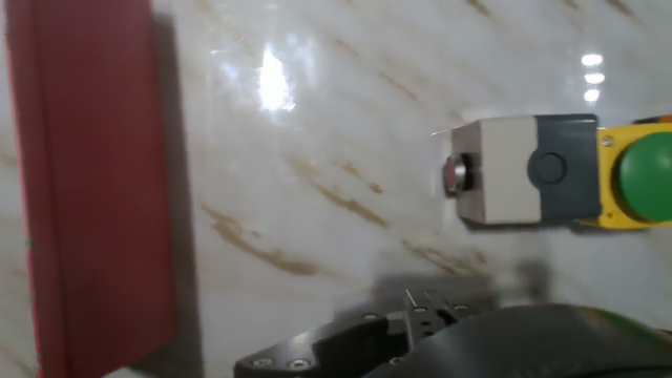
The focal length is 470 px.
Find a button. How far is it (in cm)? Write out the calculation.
Pixel: (645, 167)
Endpoints: (644, 137), (644, 217)
Size in the image = 217 - 137 = 80 px
Real size ≈ 5.5 cm
Depth = focal length × real size / size in the image = 470 × 5.5 / 80 = 32.3 cm
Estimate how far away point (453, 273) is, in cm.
40.7
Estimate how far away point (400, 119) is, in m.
0.398
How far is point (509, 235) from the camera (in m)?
0.407
